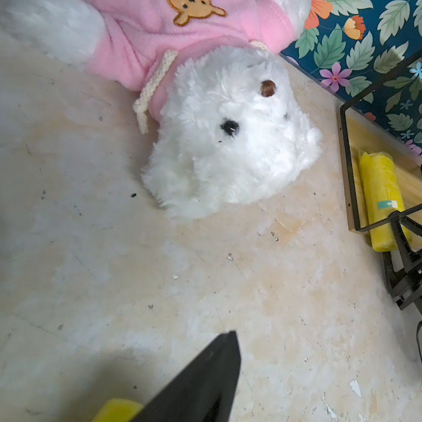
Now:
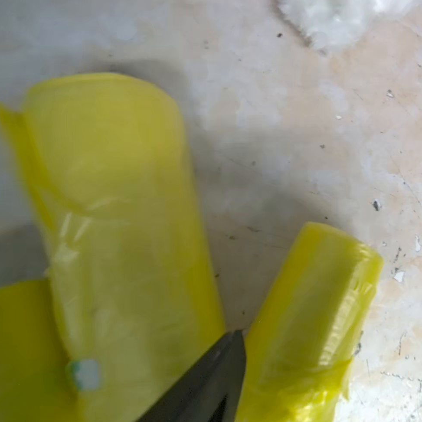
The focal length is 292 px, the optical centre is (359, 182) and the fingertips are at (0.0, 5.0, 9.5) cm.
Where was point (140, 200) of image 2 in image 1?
out of view
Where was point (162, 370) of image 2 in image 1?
out of view
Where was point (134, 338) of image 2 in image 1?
out of view
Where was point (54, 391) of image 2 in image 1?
out of view
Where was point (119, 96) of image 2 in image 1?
out of view
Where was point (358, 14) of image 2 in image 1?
[213, 200]
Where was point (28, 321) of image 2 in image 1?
out of view
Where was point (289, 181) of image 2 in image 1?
[101, 346]
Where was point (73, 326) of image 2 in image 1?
out of view
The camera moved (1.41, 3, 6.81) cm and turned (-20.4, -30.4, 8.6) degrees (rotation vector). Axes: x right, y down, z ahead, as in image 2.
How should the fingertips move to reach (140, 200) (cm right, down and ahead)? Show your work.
Same point in image 1: out of view, so can't triangulate
Estimated depth ≈ 12.0 cm
Right of the camera = (x - centre x) × depth / focal length = (140 - 359) × 12.0 / 292 = -9.0 cm
Down from the camera = (y - centre y) × depth / focal length = (200 - 182) × 12.0 / 292 = 0.7 cm
From the fingertips = (right, down, depth) - fingertips = (-9.0, 0.7, 12.0) - (0.0, 5.0, 9.5) = (-9.0, -4.3, 2.5) cm
If I closed now, would that point be between the fingertips? no
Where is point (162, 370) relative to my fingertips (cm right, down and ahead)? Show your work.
Same point in image 1: out of view, so can't triangulate
Estimated depth ≈ 11.0 cm
Right of the camera ≈ -7.4 cm
Down from the camera ≈ 6.6 cm
From the fingertips = (right, down, depth) - fingertips = (-7.4, 6.6, 11.0) - (0.0, 5.0, 9.5) = (-7.4, 1.6, 1.5) cm
If I closed now, would that point be between the fingertips? no
